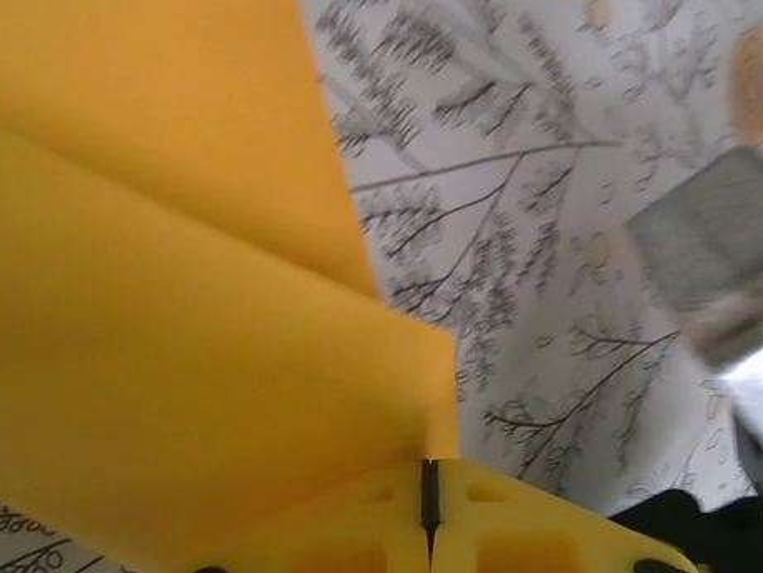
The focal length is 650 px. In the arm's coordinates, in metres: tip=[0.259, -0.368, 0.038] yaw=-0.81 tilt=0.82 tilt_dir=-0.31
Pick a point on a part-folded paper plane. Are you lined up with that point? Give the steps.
Part-folded paper plane: at (112, 254)
Spot straight below the gripper: (381, 468)
Offset right in the image ≈ -0.037 m
Offset up in the image ≈ 0.037 m
Image right, in the arm's axes = (cos(yaw), sin(yaw)) = (cos(-0.81), sin(-0.81)) = (0.689, -0.724)
Image up, in the arm's axes = (-sin(yaw), cos(yaw)) = (0.724, 0.689)
Move = offset right × image right + offset up × image up = -0.037 × (0.689, -0.724) + 0.037 × (0.724, 0.689) = (0.001, 0.052) m
New position = tip + move = (0.259, -0.368) + (0.001, 0.052) = (0.260, -0.316) m
Distance to move = √(0.001² + 0.052²) = 0.052 m
Lined up (within 0.02 m)? 0.052 ≥ 0.02, so no
